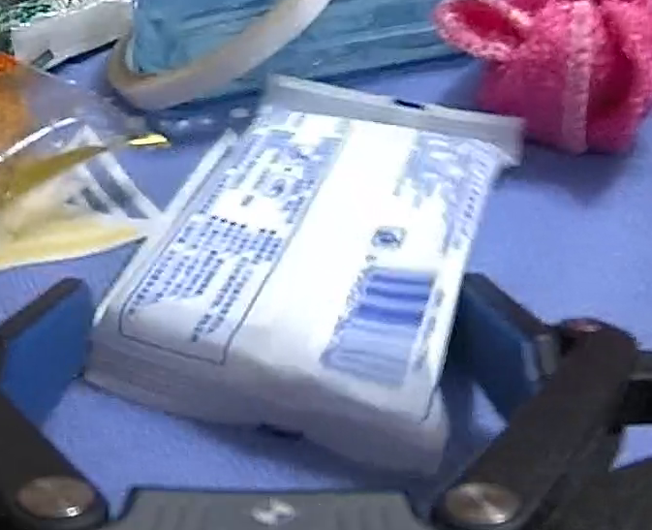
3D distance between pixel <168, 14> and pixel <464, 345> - 16 centimetres
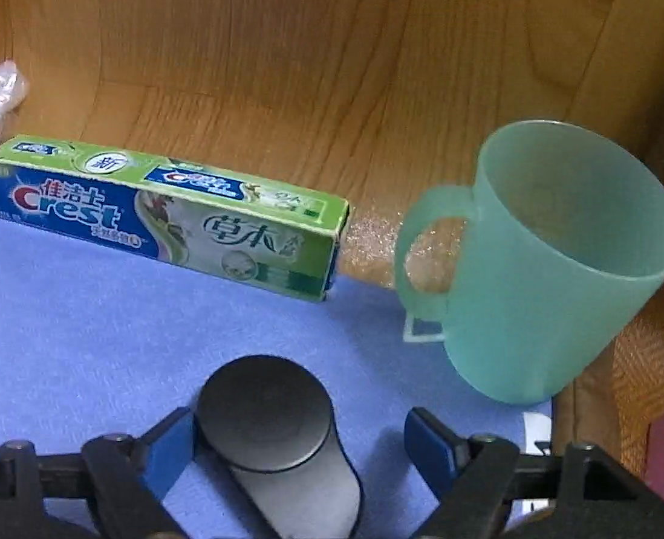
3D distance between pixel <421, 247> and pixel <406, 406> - 8 centimetres
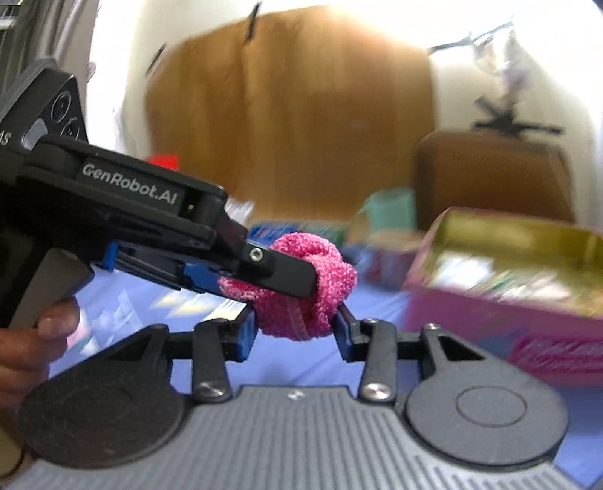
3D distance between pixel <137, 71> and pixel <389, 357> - 103 centimetres
